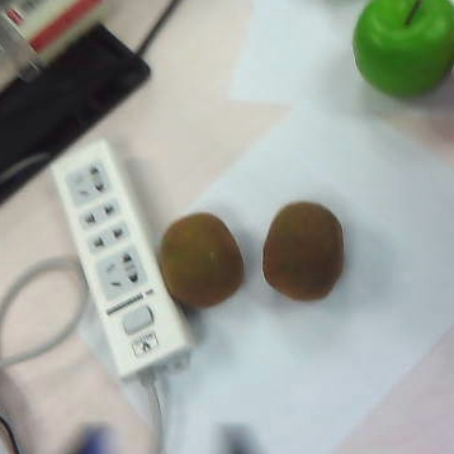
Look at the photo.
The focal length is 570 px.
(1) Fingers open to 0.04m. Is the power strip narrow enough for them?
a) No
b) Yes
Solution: a)
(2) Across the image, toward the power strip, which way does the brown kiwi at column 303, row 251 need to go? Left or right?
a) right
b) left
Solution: b)
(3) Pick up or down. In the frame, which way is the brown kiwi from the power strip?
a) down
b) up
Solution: b)
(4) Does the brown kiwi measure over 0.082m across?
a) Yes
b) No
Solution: b)
